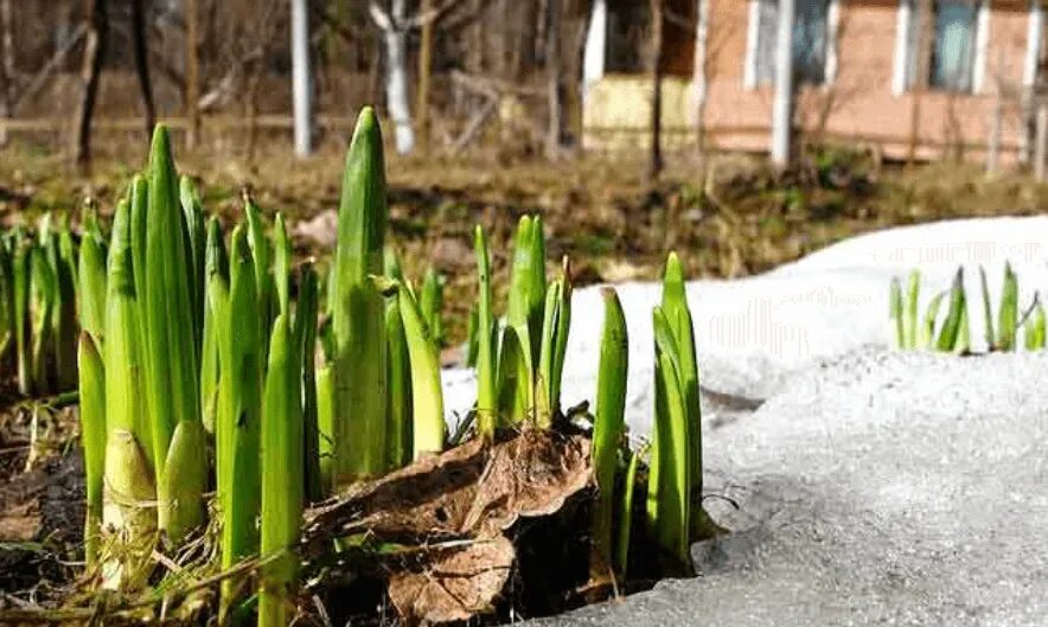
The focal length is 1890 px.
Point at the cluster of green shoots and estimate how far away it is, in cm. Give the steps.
Position in the image: (327, 378)
Edge pixels: (81, 369), (697, 397)
Size in pixels = sqrt((697 - 81)**2 + (397 - 369)**2) = 617 px
Actual size ~ 17.1 cm
Depth = focal length * actual size / size in pixels = 1890 * 17.1 / 617 = 52.4 cm
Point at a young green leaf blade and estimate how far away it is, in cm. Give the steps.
Position in the image: (167, 324)
Edge pixels: (160, 125), (178, 530)
Size in pixels = sqrt((178 - 160)**2 + (530 - 125)**2) = 405 px
Actual size ~ 11.0 cm
Depth = focal length * actual size / size in pixels = 1890 * 11.0 / 405 = 51.3 cm
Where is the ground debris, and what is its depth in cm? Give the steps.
Position in the image: (458, 518)
Edge pixels: (308, 546), (588, 461)
Size in pixels = sqrt((588 - 308)**2 + (546 - 461)**2) = 293 px
Actual size ~ 8.0 cm
Depth = focal length * actual size / size in pixels = 1890 * 8.0 / 293 = 51.6 cm
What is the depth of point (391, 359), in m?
0.542
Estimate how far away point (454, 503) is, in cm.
52.4
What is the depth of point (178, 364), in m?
0.514
